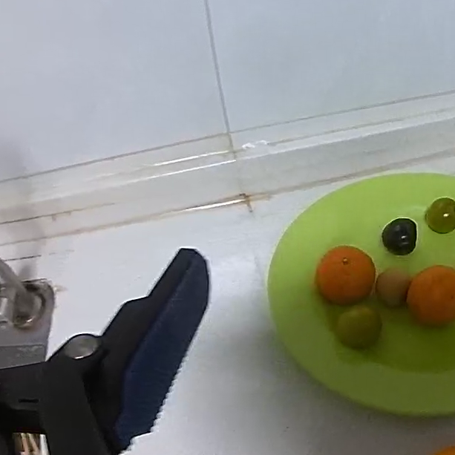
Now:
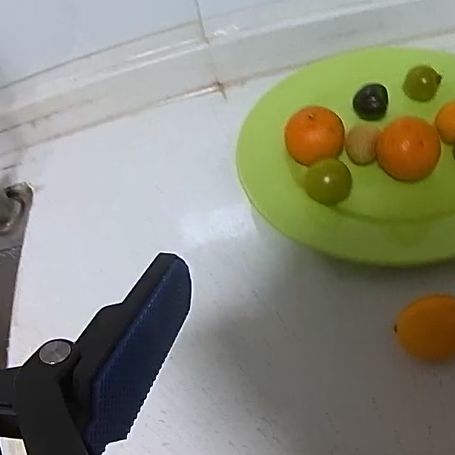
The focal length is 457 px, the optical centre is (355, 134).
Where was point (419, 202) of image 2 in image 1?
[445, 346]
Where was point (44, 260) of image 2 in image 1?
hidden
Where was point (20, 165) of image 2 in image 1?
[39, 257]
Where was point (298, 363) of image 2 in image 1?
out of view
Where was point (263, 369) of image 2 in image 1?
out of view
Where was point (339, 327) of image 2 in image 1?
out of view
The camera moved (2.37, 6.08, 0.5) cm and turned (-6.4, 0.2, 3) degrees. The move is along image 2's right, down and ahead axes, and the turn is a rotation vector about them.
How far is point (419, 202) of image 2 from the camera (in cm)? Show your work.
Same point in image 1: (445, 346)
Lens distortion: too large to triangulate
Estimated depth ≈ 27.5 cm
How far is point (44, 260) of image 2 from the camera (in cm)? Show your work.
Same point in image 1: hidden, so can't triangulate
Estimated depth ≈ 25.4 cm
